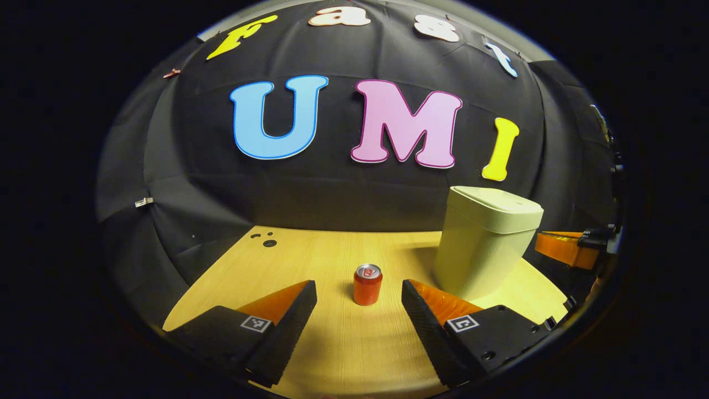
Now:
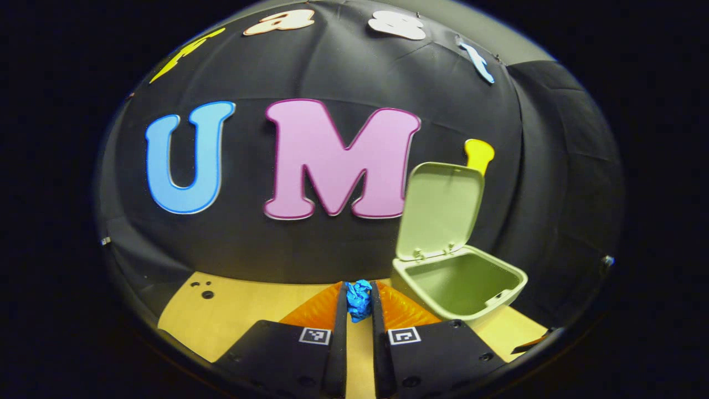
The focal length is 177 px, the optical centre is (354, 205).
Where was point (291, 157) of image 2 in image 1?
[375, 117]
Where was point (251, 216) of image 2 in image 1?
[332, 163]
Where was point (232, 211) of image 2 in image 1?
[320, 156]
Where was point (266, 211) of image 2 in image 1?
[352, 155]
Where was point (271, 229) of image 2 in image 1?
[350, 172]
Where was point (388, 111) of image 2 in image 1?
[439, 93]
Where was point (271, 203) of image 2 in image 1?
[356, 149]
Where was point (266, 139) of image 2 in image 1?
[355, 105]
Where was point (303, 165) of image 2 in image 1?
[383, 123]
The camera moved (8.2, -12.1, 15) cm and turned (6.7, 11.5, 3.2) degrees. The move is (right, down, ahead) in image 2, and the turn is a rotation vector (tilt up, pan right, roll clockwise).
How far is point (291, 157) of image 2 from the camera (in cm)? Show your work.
Match in image 1: (375, 117)
Lens distortion: too large to triangulate
Estimated depth ~ 35.1 cm
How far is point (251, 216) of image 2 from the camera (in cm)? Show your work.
Match in image 1: (332, 163)
Lens distortion: too large to triangulate
Estimated depth ~ 38.2 cm
